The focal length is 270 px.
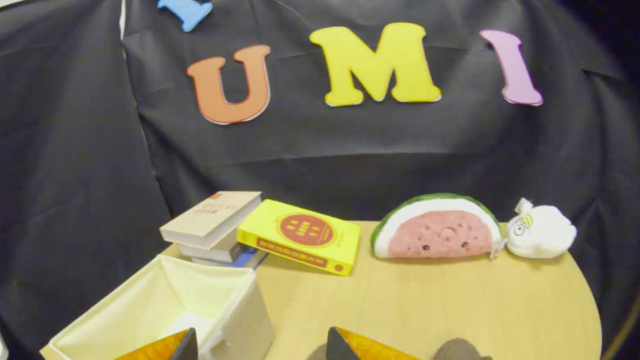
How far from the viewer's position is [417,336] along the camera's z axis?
1.092 ft

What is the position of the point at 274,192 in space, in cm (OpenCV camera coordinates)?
(-15.8, 5.0, 91.7)

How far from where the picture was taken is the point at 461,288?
0.43 meters

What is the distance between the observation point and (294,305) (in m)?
0.43

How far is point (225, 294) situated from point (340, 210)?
0.59 m

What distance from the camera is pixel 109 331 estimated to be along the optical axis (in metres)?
0.22

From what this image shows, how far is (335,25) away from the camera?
711 millimetres

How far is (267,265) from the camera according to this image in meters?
0.56

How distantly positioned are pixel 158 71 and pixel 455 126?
113.5cm

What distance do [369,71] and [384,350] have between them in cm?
80.1

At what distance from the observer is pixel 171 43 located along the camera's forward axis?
0.85m

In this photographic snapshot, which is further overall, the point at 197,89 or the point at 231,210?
the point at 197,89

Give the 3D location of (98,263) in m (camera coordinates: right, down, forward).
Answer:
(-0.849, 0.349, 0.709)

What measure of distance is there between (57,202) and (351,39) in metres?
1.20

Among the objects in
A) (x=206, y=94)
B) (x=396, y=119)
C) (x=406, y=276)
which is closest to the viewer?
(x=406, y=276)

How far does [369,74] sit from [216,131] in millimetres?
581

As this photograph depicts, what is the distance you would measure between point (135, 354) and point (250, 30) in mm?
1019

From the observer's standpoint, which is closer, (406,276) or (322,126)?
(406,276)

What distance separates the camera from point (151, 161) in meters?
1.00

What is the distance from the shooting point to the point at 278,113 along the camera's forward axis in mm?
842

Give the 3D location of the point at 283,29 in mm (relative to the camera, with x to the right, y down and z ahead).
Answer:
(-89, -596, 755)

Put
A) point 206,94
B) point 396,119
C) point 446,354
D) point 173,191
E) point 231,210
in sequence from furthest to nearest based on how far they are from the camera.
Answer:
1. point 173,191
2. point 206,94
3. point 396,119
4. point 231,210
5. point 446,354

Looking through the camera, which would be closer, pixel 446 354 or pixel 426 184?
pixel 446 354
